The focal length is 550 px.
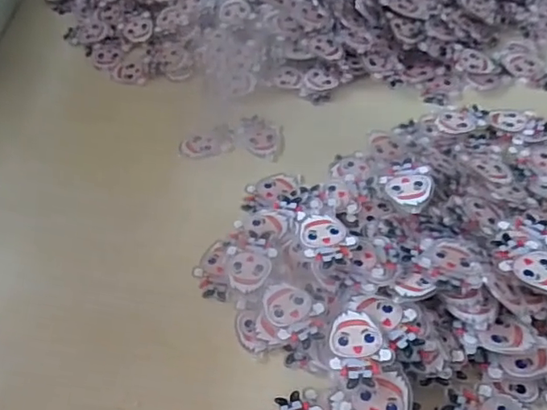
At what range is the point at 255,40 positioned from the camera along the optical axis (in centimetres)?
48.9

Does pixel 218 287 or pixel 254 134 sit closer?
pixel 218 287

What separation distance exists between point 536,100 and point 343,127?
0.148 metres

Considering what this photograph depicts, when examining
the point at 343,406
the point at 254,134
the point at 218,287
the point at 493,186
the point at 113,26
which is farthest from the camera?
the point at 113,26

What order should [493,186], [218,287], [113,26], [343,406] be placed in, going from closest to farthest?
[343,406], [218,287], [493,186], [113,26]

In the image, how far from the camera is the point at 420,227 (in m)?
0.352

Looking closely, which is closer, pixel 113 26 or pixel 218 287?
pixel 218 287

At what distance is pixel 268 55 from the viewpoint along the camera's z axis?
480 millimetres

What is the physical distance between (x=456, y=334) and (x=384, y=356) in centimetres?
4.3

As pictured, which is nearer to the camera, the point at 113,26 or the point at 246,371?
the point at 246,371

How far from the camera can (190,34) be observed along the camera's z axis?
510 mm

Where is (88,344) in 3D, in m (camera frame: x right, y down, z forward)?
(-0.115, 0.086, 0.317)

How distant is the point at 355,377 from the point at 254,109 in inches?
9.52

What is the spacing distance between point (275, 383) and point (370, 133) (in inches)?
8.23

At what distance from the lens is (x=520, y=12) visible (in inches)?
21.03

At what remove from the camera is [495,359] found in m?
0.301

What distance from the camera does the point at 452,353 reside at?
0.975ft

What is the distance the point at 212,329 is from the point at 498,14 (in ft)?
1.262

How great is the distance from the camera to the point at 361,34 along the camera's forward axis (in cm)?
48.4

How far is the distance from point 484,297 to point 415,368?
0.058 metres

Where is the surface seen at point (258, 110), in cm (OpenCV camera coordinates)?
(-1.5, -7.2, 45.2)

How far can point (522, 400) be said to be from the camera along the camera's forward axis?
291 millimetres

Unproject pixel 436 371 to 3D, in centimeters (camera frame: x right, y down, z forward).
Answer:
(8.3, 8.8, 28.9)
